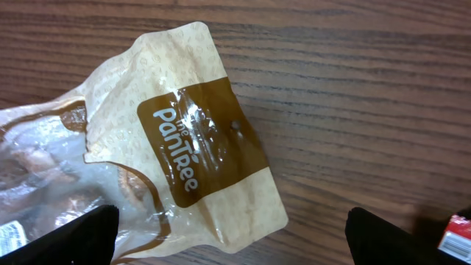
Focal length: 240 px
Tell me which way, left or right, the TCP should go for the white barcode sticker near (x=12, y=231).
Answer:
left
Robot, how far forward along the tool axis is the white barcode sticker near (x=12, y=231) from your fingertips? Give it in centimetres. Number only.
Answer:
3.9
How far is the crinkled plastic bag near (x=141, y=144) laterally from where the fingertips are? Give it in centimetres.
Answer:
5.7 left
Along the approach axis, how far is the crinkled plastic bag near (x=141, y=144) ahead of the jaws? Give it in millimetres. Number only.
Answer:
59
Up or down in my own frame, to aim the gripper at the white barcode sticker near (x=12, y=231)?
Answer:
down
